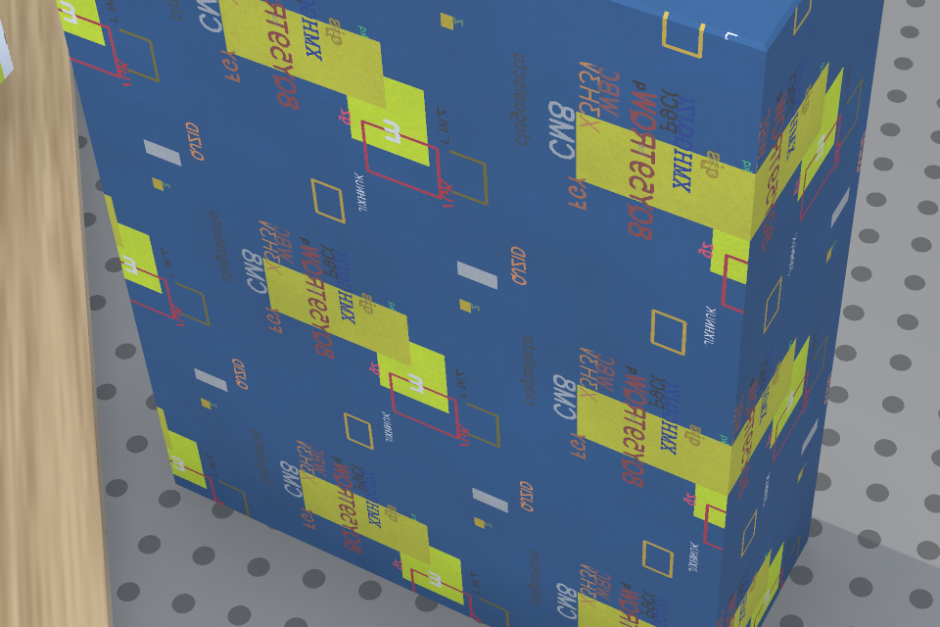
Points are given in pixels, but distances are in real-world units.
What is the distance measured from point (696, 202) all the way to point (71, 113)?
306 millimetres

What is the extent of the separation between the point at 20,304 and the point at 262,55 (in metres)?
0.20

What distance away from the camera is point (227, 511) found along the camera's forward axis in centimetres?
53.6

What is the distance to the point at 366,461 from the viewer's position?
0.48 m

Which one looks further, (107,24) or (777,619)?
(777,619)

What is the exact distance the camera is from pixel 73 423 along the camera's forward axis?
546 mm

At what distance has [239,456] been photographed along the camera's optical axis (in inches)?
20.20

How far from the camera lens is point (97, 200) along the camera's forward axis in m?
0.61

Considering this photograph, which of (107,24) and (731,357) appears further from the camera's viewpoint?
(107,24)

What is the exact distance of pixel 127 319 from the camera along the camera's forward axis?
1.902 ft

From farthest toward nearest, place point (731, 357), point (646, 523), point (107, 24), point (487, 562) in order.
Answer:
1. point (487, 562)
2. point (646, 523)
3. point (107, 24)
4. point (731, 357)

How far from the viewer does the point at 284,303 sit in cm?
45.4

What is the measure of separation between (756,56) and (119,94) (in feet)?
0.50

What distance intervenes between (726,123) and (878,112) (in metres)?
0.29

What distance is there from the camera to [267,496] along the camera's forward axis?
0.52m

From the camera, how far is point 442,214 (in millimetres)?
403

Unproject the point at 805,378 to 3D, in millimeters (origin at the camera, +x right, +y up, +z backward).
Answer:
(72, -14, -448)

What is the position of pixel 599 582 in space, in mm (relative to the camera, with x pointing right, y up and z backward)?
(29, -60, -469)

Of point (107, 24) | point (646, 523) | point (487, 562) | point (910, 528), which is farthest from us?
point (910, 528)

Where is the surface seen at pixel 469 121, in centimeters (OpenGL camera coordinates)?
(0.0, 3.5, -38.0)

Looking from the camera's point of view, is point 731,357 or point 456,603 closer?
point 731,357

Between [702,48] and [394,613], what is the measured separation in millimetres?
218

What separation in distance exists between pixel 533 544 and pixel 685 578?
3.9cm
